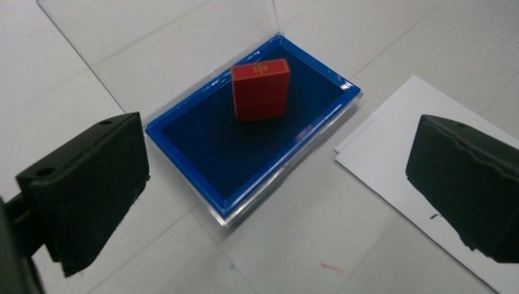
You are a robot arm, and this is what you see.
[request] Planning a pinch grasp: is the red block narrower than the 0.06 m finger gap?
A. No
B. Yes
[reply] B
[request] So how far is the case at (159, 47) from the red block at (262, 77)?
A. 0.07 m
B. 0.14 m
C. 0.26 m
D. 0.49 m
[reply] B
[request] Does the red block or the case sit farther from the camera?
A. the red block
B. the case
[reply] B
